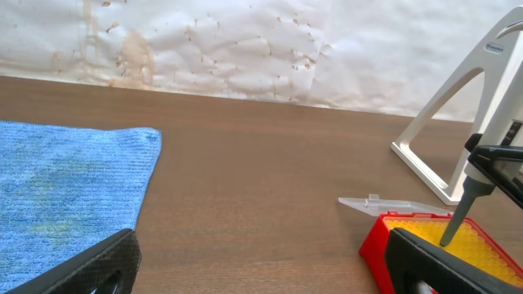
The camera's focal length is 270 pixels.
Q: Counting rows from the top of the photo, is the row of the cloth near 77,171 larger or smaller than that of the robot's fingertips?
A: The row number is smaller for the cloth near 77,171.
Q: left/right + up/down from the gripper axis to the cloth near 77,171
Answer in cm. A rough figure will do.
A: Move 24 cm left and 10 cm down.
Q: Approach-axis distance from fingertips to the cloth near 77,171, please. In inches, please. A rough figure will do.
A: Approximately 8 in.
